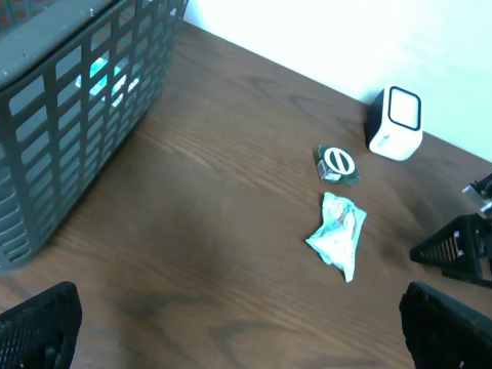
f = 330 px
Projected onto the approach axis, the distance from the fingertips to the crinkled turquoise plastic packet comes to 30 centimeters.
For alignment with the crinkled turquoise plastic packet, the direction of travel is right.
